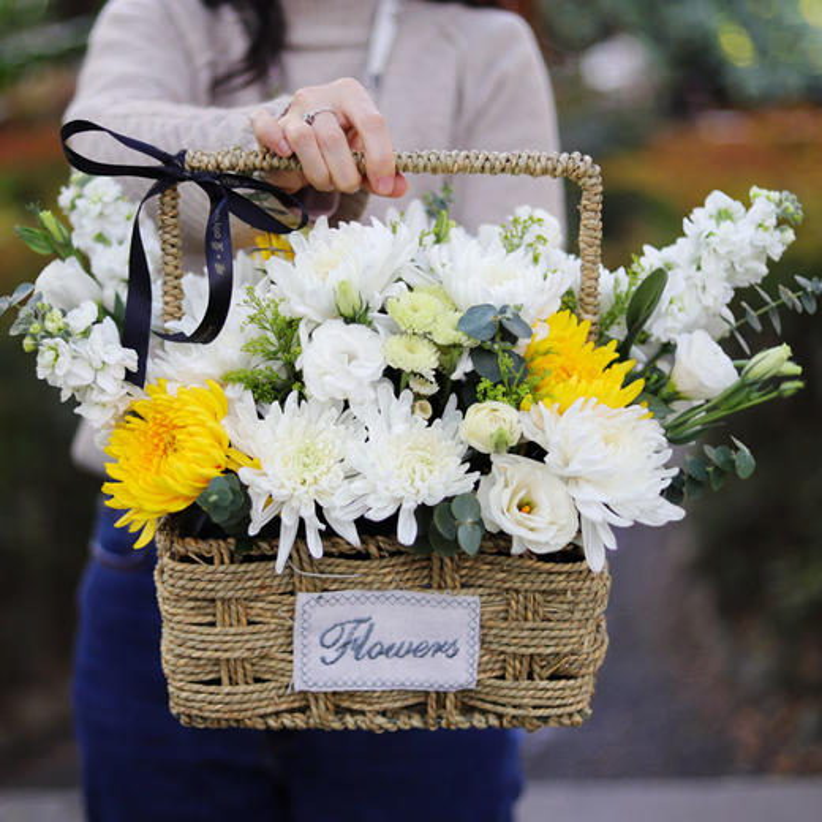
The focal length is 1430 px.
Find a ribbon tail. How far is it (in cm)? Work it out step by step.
Position in the image: (139, 296)
Edge pixels: (135, 384), (152, 185)
Size in pixels = √((152 - 135)² + (384 - 185)²) = 200 px
Real size ≈ 12.3 cm
Distance = focal length × real size / size in pixels = 1430 × 12.3 / 200 = 87.9 cm
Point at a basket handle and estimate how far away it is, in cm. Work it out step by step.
Position in the image: (407, 165)
Edge pixels: (160, 206), (599, 196)
Size in pixels = √((599 - 160)² + (206 - 196)²) = 439 px
Real size ≈ 26.8 cm
Distance = focal length × real size / size in pixels = 1430 × 26.8 / 439 = 87.3 cm
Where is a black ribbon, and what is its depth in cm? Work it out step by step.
Position in the image: (215, 234)
Edge pixels: (155, 146), (206, 342)
Size in pixels = √((206 - 155)² + (342 - 146)²) = 203 px
Real size ≈ 12.5 cm
Distance = focal length × real size / size in pixels = 1430 × 12.5 / 203 = 88.1 cm
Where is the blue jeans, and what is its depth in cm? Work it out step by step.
Position in the image: (248, 759)
Edge pixels: (75, 674), (508, 819)
Size in pixels = √((508 - 75)² + (819 - 674)²) = 457 px
Real size ≈ 36.8 cm
Distance = focal length × real size / size in pixels = 1430 × 36.8 / 457 = 115.2 cm
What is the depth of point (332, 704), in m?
0.885
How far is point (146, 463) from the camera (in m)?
0.833
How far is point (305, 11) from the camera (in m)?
1.193
